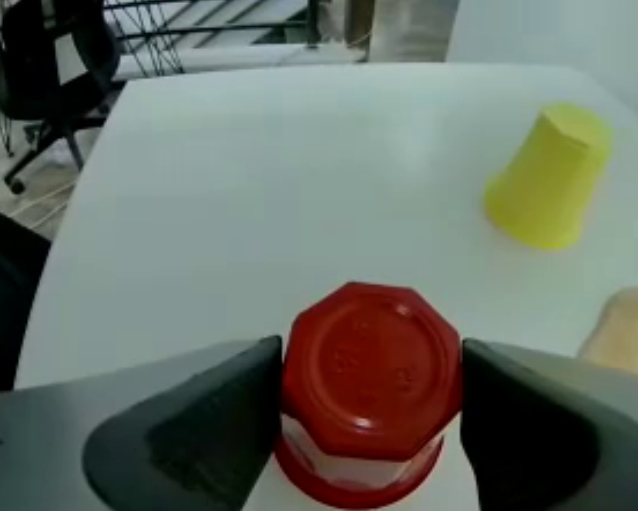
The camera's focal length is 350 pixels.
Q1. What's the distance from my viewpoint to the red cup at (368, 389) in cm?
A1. 10.6 cm

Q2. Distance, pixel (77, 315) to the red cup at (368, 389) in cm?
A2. 16.8 cm

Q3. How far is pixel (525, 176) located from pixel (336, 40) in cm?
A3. 218.2 cm

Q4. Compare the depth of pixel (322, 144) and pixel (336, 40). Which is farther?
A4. pixel (336, 40)

